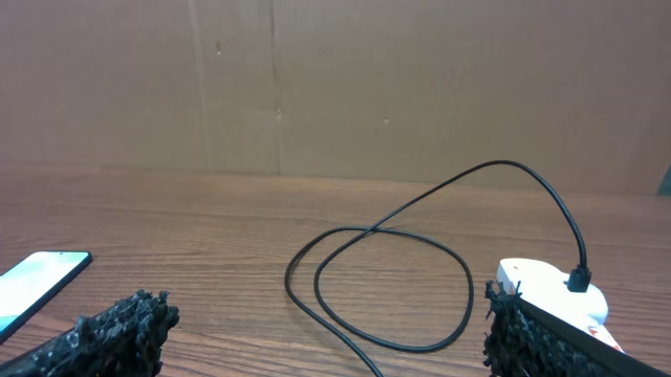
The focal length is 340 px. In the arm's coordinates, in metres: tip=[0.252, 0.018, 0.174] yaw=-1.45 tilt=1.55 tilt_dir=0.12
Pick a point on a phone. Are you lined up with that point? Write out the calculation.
Phone: pixel (31, 283)
Going straight down, the gripper lands: below the picture
Error right in the picture ≈ -0.327 m
Error up in the picture ≈ 0.214 m
Picture right, in the arm's axes = (cos(yaw), sin(yaw)) = (cos(-1.45), sin(-1.45)) = (0.121, -0.993)
Picture up, in the arm's axes = (-sin(yaw), cos(yaw)) = (0.993, 0.121)
Move = error right × picture right + error up × picture up = -0.327 × (0.121, -0.993) + 0.214 × (0.993, 0.121) = (0.173, 0.351) m
Target = tip + move = (0.252, 0.018) + (0.173, 0.351) = (0.425, 0.369) m
Length of the move = √(0.173² + 0.351²) = 0.391 m
Lined up (within 0.02 m)? 0.391 ≥ 0.02, so no
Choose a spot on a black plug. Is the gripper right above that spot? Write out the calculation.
Black plug: pixel (581, 275)
Going straight down, the gripper lands: below the picture
Error right in the picture ≈ 0.203 m
Error up in the picture ≈ 0.147 m
Picture right, in the arm's axes = (cos(yaw), sin(yaw)) = (cos(-1.45), sin(-1.45)) = (0.121, -0.993)
Picture up, in the arm's axes = (-sin(yaw), cos(yaw)) = (0.993, 0.121)
Move = error right × picture right + error up × picture up = 0.203 × (0.121, -0.993) + 0.147 × (0.993, 0.121) = (0.171, -0.184) m
Target = tip + move = (0.252, 0.018) + (0.171, -0.184) = (0.423, -0.166) m
Length of the move = √(0.171² + (-0.184)²) = 0.251 m
Lined up (within 0.02 m)? 0.251 ≥ 0.02, so no
